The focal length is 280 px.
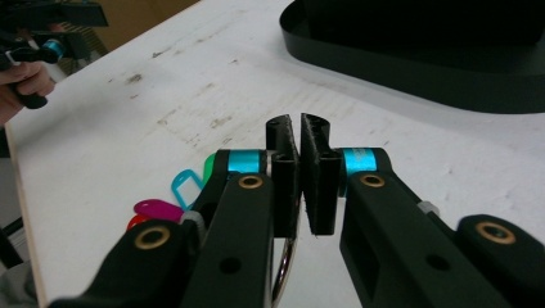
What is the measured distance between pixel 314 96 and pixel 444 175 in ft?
0.407

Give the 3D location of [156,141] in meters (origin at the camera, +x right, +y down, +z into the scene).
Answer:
(-0.112, -0.012, 0.270)

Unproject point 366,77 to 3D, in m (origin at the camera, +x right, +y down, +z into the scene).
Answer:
(0.082, -0.066, 0.239)

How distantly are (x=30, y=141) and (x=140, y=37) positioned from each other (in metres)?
0.280

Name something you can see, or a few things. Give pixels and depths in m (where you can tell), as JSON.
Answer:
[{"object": "ring", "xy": [287, 270]}, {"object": "tags", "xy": [187, 186], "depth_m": 0.216}]

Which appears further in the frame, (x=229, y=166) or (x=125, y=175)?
(x=125, y=175)

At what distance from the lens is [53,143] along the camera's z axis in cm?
32.8

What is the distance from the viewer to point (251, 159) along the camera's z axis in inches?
3.68

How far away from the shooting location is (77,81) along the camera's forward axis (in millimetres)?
455

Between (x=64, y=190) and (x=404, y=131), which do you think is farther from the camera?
(x=64, y=190)

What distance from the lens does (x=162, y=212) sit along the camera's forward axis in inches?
7.27

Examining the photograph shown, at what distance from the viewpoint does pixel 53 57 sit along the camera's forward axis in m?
0.254

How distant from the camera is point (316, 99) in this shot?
24.5 centimetres

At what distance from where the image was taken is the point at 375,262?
66 mm

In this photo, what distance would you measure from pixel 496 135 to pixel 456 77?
0.142 feet

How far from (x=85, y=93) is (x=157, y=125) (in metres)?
0.206

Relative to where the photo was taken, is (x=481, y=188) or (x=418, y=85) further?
(x=418, y=85)

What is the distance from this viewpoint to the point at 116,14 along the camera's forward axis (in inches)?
62.27
